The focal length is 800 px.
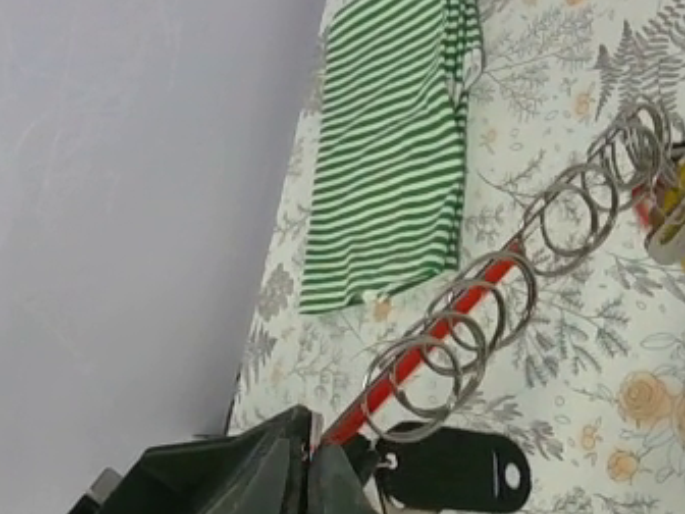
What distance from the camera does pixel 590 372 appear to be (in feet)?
1.521

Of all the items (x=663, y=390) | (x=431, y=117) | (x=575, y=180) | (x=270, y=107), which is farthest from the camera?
(x=270, y=107)

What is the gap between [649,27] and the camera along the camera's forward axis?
488 mm

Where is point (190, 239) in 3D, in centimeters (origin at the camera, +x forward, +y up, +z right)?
(85.0, 1.7, -16.1)

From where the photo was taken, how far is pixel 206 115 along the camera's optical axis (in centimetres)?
84.6

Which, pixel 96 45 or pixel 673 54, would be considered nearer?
pixel 673 54

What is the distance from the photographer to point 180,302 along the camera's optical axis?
0.851 metres

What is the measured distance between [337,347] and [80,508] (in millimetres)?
469

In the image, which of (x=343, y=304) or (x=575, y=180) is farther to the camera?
(x=343, y=304)

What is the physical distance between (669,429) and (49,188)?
59.5cm

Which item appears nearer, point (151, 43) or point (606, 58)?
point (606, 58)

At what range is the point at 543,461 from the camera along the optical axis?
0.476 meters

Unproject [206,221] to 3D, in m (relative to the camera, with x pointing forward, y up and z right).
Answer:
(0.858, 0.036, -0.145)

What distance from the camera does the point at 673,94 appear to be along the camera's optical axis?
46.3cm

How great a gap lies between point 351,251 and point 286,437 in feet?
1.731

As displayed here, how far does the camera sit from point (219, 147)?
856mm

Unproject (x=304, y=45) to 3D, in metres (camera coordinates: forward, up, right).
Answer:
(0.897, 0.226, -0.042)

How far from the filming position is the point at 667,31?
47.6cm

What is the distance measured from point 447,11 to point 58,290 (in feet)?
1.466

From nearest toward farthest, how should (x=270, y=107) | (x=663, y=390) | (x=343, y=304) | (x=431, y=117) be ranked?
(x=663, y=390), (x=431, y=117), (x=343, y=304), (x=270, y=107)

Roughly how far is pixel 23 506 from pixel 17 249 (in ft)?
0.865

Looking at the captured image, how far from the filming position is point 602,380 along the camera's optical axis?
45.6 cm

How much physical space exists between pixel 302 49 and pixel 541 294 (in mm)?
490
